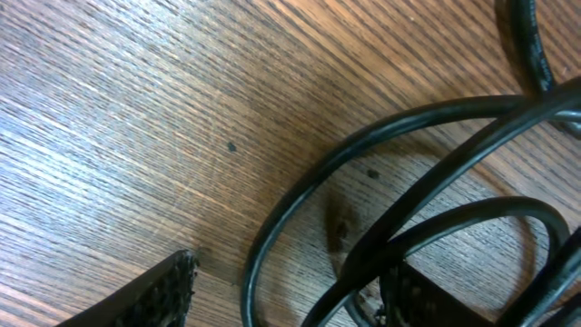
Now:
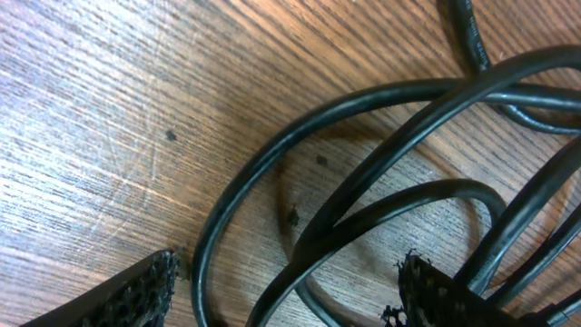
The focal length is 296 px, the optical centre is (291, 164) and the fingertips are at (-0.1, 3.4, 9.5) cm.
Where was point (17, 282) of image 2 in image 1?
[86, 278]
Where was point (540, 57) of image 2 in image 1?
out of view
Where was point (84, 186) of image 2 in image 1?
[151, 192]
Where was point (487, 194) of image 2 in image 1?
[546, 213]
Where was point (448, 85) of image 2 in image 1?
[510, 102]
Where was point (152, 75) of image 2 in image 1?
[218, 91]
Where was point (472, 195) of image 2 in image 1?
[528, 214]
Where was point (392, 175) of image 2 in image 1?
[443, 191]
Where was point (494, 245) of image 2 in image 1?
[554, 279]
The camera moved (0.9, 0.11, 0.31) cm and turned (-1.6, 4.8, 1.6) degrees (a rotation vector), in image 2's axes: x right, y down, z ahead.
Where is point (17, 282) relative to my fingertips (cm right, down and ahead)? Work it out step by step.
In image 1: (86, 278)
Lens distortion: small
Without the rotation = (86, 278) rotated by (1.6, -4.8, -1.6) degrees = (53, 282)
Disparity in x = 53 - 17 = 36 px
Pixels from centre = 53 - 291 = -238 px
Depth = (focal length * move right - pixels from centre * move ahead) / disparity = (296 * 0.9 - (-238) * 0.31) / 36 = (266.4 - (-73.78)) / 36 = 340.18 / 36 = 9.4 cm
Right of the camera = (x - centre x) * depth / focal length = (17 - 291) * 9.4 / 296 = -8.7 cm
Down from the camera = (y - centre y) * depth / focal length = (282 - 164) * 9.4 / 296 = 3.7 cm
From the fingertips = (right, down, depth) - fingertips = (-8.7, 3.7, 9.4) - (-0.1, 3.4, 9.5) = (-8.6, 0.3, -0.1) cm
Between the fingers? no
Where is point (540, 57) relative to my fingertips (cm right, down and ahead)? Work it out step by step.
In image 1: out of view, so can't triangulate
Depth: about 8.1 cm
Right of the camera: about 7.0 cm
Down from the camera: about -3.0 cm
From the fingertips = (right, down, depth) - fingertips = (7.0, -3.0, 8.1) - (-0.1, 3.4, 9.5) = (7.1, -6.4, -1.4) cm
Between the fingers? no
